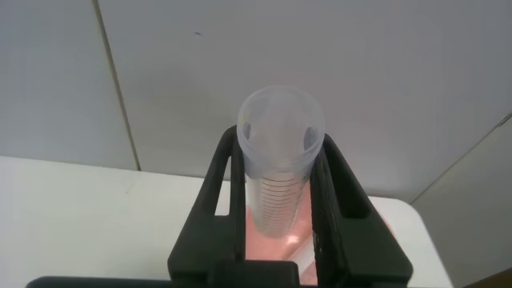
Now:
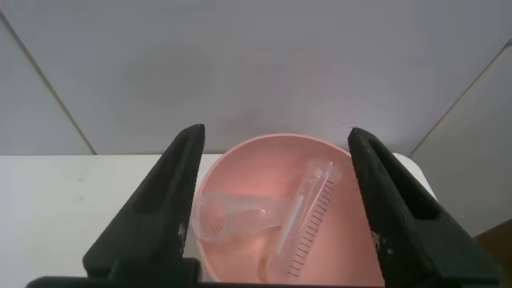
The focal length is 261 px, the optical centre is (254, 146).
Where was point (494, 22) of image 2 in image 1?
[491, 107]
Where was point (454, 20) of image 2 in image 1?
[460, 102]
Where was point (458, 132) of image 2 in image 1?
[456, 187]
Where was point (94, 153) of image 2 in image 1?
[139, 169]
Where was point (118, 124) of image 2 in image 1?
[169, 148]
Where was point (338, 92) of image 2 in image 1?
[360, 144]
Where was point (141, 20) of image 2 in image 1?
[216, 75]
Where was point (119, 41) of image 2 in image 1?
[194, 87]
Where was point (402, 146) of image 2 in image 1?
[403, 193]
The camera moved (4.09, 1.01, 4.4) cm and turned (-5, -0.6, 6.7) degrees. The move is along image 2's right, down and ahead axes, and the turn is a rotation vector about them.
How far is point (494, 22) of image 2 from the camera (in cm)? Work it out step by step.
Same point in image 1: (491, 107)
Lens distortion: small
With the camera's turn undone = (491, 107) rotated by (5, 0.6, -6.7) degrees = (494, 54)
Shift in y = 54 - 22 = 32 px
Pixels from centre = 54 - 146 = -92 px
Depth = (focal length × move down - pixels from centre × move ahead) / shift = (261 × 1.01 - (-92) × 4.4) / 32 = (263.61 - (-404.8)) / 32 = 668.41 / 32 = 20.9 cm
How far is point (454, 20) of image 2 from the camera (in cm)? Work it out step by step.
Same point in image 1: (460, 102)
Lens distortion: small
With the camera's turn undone = (460, 102) rotated by (5, 0.6, -6.7) degrees = (461, 53)
Shift in y = 53 - 20 = 33 px
Pixels from centre = 53 - 146 = -93 px
Depth = (focal length × move down - pixels from centre × move ahead) / shift = (261 × 1.01 - (-93) × 4.4) / 33 = (263.61 - (-409.2)) / 33 = 672.81 / 33 = 20.4 cm
